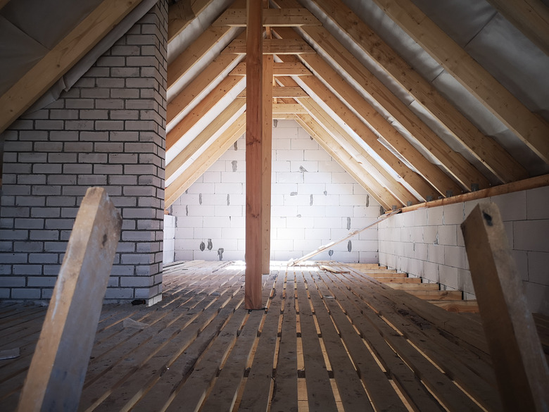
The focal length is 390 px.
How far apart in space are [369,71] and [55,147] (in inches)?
130

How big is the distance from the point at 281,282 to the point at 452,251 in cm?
215

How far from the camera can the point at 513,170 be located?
351cm

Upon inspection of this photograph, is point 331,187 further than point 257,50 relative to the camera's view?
Yes

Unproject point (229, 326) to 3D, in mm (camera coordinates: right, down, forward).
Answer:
(-305, 808, 2631)

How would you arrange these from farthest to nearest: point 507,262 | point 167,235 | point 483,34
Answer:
point 167,235, point 483,34, point 507,262

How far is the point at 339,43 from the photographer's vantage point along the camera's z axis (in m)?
4.62

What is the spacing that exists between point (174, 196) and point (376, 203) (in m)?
4.51

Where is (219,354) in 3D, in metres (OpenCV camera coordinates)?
(-0.28, 0.76, 2.01)

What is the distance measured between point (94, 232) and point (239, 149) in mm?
8328

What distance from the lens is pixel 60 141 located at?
11.4ft

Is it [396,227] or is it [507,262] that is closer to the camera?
[507,262]

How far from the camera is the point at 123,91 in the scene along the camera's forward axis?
354 cm

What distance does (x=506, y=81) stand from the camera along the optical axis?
281 cm

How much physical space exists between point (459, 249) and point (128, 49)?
4.10 meters

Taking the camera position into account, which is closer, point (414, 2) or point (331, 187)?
point (414, 2)

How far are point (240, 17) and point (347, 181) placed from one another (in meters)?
5.10

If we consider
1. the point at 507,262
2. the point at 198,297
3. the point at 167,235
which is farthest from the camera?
the point at 167,235

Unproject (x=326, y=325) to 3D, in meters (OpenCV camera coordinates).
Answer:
(0.36, 0.82, 2.72)

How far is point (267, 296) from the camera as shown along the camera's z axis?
12.8 ft

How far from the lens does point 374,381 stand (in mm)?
1668

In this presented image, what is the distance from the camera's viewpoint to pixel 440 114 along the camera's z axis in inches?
144

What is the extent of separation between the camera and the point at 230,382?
1.64m
